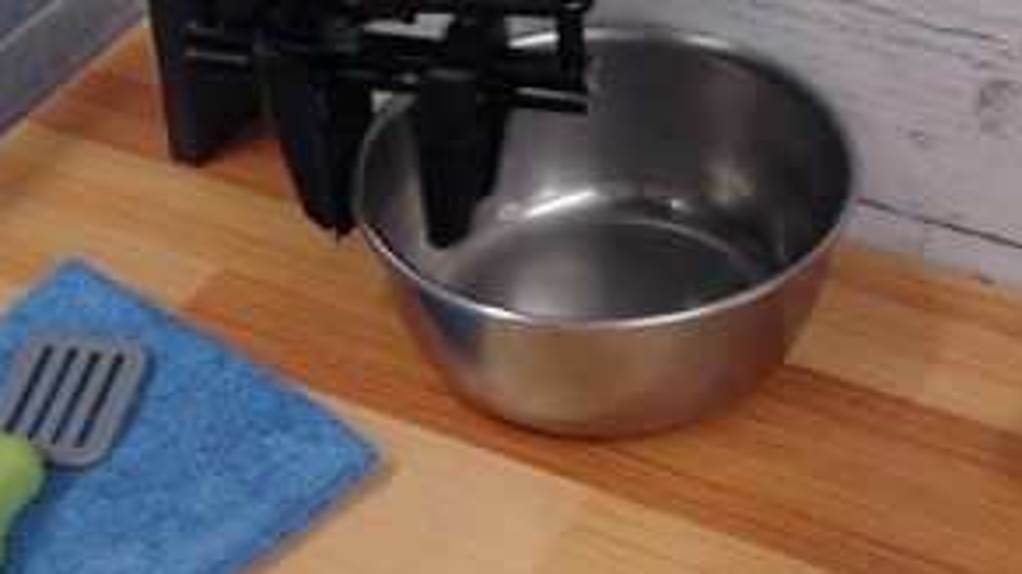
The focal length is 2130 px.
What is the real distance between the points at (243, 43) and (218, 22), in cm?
0.8
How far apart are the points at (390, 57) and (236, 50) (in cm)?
4.0
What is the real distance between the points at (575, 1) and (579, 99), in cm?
2.5
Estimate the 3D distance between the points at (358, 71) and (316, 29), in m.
0.016
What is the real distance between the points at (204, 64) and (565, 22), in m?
0.094
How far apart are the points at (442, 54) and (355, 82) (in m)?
0.024
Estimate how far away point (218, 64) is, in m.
0.509
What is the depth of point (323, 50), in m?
0.497
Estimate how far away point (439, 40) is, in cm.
49.4
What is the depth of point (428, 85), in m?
0.494
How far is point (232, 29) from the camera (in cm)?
50.5
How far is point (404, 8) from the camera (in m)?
0.474
